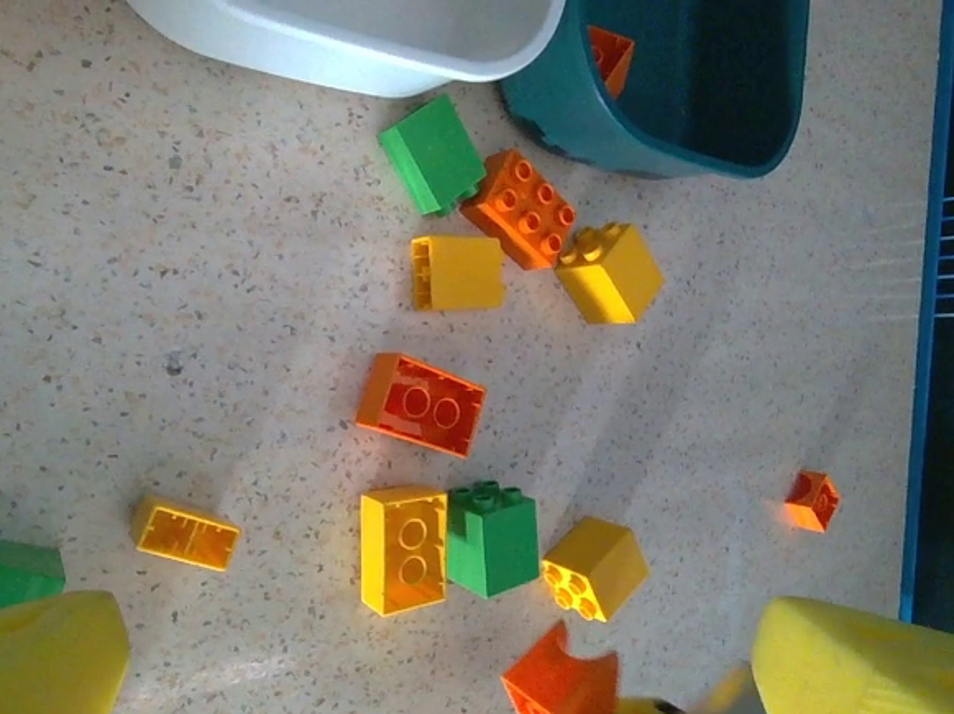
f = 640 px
Held up as a printed transparency and seen from its printed side, which side of the yellow lego at (610, 274) would the green lego at (434, 156) be on, left or right? Answer in JSON.

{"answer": "left"}

Camera's view: is leftward or rightward the way to push the green lego at (434, 156) so it ends up touching the yellow lego at (610, 274)? Answer in JSON.

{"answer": "rightward"}

